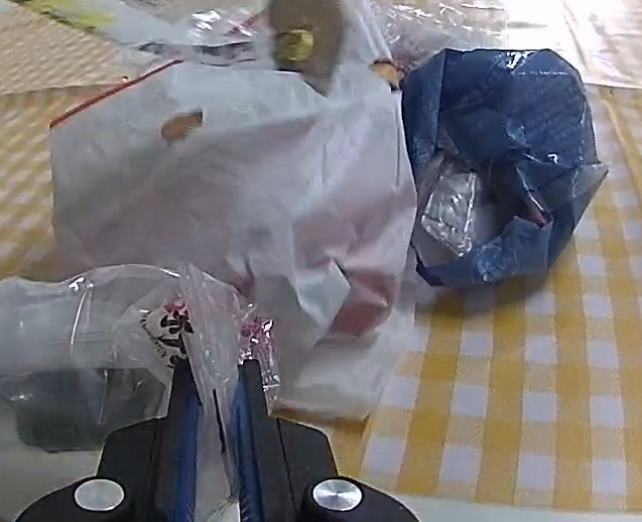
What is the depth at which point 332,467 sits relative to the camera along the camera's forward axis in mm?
93

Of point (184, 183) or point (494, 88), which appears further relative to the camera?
point (494, 88)

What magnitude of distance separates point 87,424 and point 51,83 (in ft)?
1.372

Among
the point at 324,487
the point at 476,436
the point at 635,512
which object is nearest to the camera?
the point at 324,487

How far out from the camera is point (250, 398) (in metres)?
0.109

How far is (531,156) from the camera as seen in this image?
20.4 centimetres

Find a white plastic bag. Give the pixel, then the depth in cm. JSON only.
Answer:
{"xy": [247, 171], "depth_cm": 16.6}

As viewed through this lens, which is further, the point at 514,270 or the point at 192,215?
the point at 514,270

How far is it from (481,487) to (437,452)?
1.7 centimetres

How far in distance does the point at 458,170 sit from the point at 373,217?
0.050m

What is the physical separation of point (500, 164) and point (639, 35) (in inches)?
12.01

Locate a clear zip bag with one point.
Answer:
(118, 320)

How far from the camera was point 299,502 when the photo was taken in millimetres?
85

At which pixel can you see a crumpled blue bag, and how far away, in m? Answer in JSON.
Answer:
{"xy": [515, 141], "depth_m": 0.205}

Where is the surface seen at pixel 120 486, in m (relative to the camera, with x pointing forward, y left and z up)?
(0.080, 0.028, -0.033)

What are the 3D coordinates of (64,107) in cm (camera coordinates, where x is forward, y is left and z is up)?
(39.8, 18.0, 11.0)

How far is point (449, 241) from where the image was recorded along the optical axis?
0.201 meters

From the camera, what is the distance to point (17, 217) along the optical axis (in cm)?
28.7

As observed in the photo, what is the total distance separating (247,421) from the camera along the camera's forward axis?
102 millimetres

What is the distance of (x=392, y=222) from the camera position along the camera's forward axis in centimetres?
18.5
